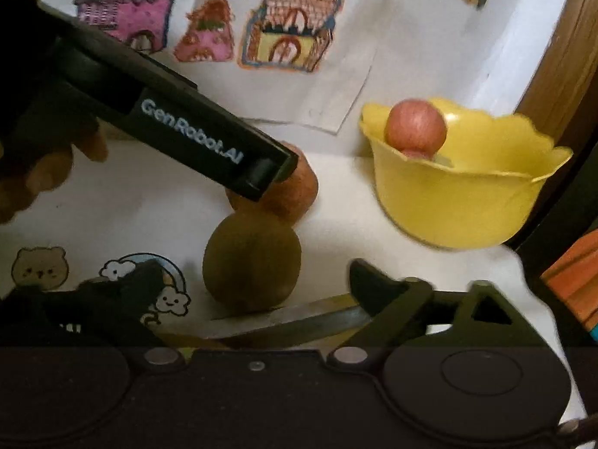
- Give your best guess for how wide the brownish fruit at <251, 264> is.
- 5.4 cm
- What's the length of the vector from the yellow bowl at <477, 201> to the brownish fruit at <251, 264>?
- 16.8 cm
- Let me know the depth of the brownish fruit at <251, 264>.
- 16.8 cm
